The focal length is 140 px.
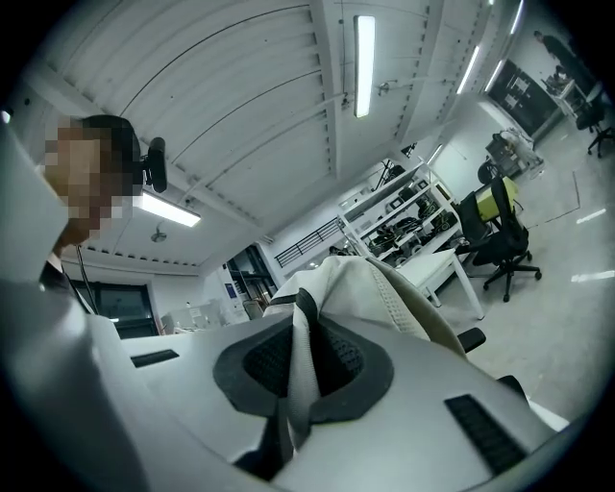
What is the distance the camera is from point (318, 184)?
297.4 cm

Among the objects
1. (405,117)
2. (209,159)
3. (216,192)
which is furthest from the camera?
(405,117)

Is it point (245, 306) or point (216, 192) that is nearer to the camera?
point (216, 192)

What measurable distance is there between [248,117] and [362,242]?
211.3 cm

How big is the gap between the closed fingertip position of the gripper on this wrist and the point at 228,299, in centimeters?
426.5

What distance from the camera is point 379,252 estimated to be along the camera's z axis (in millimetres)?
2040

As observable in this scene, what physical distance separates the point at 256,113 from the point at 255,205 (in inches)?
62.08

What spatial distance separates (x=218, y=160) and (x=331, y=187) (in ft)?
7.245

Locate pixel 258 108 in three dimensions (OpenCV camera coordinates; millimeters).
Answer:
(-544, -1415, 1193)

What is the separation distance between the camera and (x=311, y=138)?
6.373 feet

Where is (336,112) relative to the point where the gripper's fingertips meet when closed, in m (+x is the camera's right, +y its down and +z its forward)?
(0.360, -1.661, 1.370)

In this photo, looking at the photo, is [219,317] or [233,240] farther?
[233,240]

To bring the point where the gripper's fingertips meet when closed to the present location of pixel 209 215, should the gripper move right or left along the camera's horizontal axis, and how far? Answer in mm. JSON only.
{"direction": "left", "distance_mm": 1628}

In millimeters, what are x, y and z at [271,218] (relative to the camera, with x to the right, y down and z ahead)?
(-791, -455, 3009)

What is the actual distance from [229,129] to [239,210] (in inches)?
55.06

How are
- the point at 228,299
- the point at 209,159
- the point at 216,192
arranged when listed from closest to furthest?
the point at 209,159
the point at 216,192
the point at 228,299

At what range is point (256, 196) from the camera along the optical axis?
2.411 m

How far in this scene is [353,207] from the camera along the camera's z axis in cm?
220.6

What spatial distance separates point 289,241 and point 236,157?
3.538m

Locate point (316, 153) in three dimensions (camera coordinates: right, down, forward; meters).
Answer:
(0.133, -1.480, 2.265)

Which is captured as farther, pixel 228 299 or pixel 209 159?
pixel 228 299

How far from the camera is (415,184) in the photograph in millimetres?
2244

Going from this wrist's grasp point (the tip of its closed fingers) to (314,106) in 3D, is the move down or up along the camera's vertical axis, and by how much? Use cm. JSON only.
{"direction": "up", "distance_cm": 162.1}

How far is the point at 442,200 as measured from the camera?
2.205 m

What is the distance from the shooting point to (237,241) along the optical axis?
3.034 m

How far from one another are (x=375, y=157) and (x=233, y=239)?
369.1 centimetres

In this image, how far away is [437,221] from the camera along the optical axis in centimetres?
231.2
